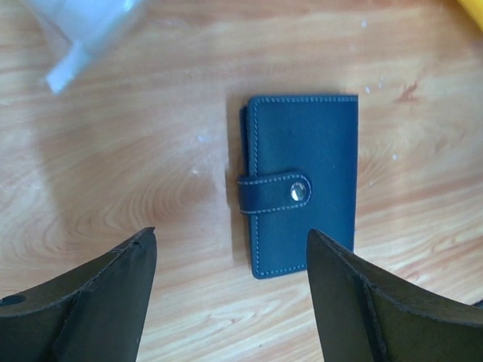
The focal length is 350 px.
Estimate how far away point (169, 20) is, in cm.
17.2
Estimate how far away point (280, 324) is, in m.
0.24
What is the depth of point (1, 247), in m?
0.16
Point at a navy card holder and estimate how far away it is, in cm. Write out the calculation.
Pixel: (296, 182)
Edges: (296, 271), (298, 95)
Apparent size = sqrt((298 - 296)^2 + (271 - 95)^2) = 176 px
Actual size ≈ 10.3 cm
Distance from the camera = focal length * actual size / apparent size = 350 * 10.3 / 176 = 20.5 cm
